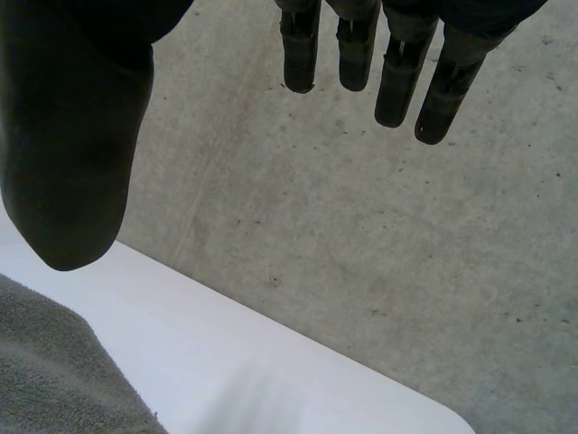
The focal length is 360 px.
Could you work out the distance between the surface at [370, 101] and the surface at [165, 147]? Somewhere around 0.410 m.
